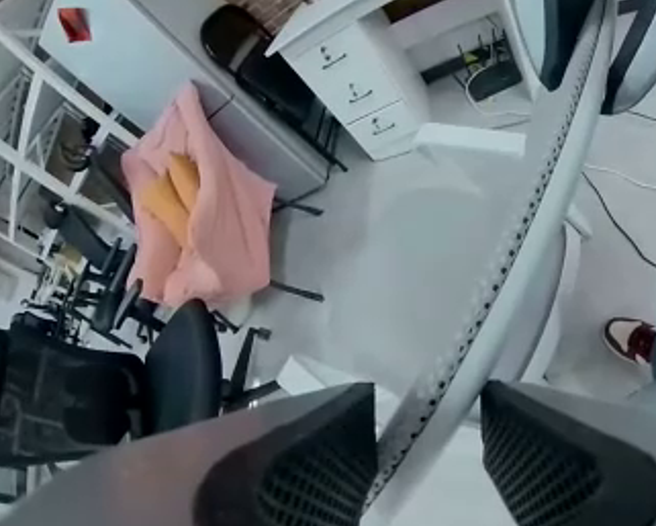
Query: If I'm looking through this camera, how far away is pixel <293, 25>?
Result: about 106.2 cm
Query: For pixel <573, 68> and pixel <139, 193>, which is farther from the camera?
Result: pixel <139, 193>
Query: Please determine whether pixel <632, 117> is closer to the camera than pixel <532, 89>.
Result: yep
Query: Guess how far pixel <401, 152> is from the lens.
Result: about 141.9 cm
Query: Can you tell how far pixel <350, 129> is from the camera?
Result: about 135.4 cm
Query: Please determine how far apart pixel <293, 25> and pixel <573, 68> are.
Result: about 132.6 cm
